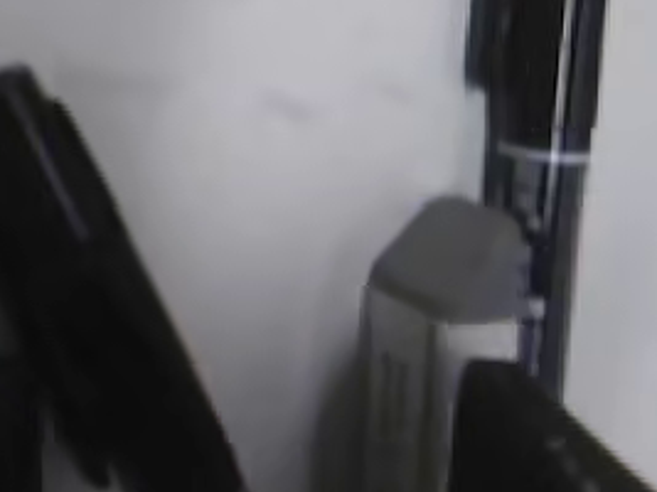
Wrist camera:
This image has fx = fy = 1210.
From the camera's point of view, which is nearer: the point at 638,421 or the black pen @ 99,328?
Answer: the black pen @ 99,328
From the camera's point of view, which is nearer: the point at 402,367 or the point at 89,318?
Answer: the point at 89,318
Tell me the distance from the camera to the grey-white eraser @ 422,463. Answer in inches.
Answer: 5 inches
How much distance separates the camera from the point at 141,335 in inches?
Answer: 5 inches
Checking: how far is the point at 109,92 from my camera right now in inches?
Answer: 5 inches
Give the depth of the point at 70,429 relative to the camera. Answer in inches.
Answer: 5 inches
distance from camera to the point at 431,1 in inches?
Answer: 5 inches
